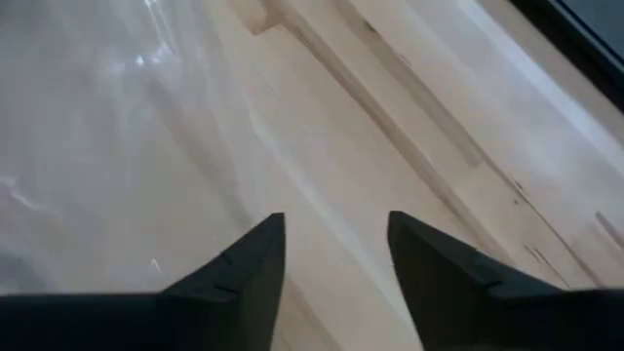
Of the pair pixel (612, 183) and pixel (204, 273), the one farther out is pixel (612, 183).
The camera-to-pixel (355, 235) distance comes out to 20 cm.
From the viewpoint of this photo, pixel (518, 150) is 24 cm away.
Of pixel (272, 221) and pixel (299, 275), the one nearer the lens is pixel (272, 221).
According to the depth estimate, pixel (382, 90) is 24 cm from the camera.
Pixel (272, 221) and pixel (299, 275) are 10 cm apart.
